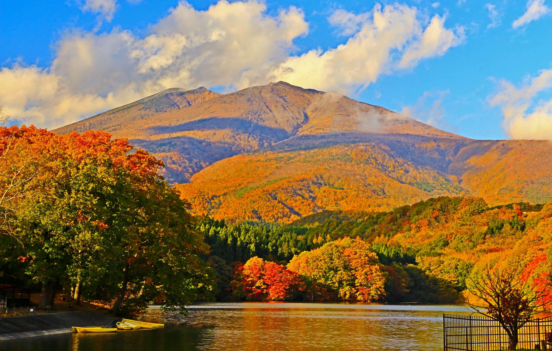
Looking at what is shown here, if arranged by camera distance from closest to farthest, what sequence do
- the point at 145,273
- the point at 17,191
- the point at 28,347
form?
1. the point at 28,347
2. the point at 17,191
3. the point at 145,273

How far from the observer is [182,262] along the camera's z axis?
184ft

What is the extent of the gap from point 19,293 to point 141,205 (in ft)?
42.8

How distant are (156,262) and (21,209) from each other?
13.3 m

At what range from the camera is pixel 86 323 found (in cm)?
5028

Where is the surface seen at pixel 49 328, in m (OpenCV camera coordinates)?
(-17.33, 11.71, 45.50)

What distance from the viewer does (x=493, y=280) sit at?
110 ft

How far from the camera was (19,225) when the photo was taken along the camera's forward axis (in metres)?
45.9

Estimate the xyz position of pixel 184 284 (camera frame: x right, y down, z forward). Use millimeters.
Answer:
(-9157, 10906, 59406)

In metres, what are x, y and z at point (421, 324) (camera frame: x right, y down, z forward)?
(15.49, 15.95, 63.62)

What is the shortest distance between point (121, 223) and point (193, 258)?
966cm

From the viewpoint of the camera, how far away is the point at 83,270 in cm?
4778

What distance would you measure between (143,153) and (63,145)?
29.3 feet

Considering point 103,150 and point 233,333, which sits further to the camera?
point 103,150

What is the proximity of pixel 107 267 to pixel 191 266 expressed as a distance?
1076 centimetres

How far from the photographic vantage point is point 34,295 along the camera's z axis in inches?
2397

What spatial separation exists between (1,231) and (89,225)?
22.1 feet

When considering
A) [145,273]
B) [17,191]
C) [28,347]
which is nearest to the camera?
[28,347]

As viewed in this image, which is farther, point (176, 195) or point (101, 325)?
point (176, 195)

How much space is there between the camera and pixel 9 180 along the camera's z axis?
47.8 m

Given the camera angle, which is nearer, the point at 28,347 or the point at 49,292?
the point at 28,347

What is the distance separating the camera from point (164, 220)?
5700 centimetres

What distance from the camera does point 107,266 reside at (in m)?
49.1
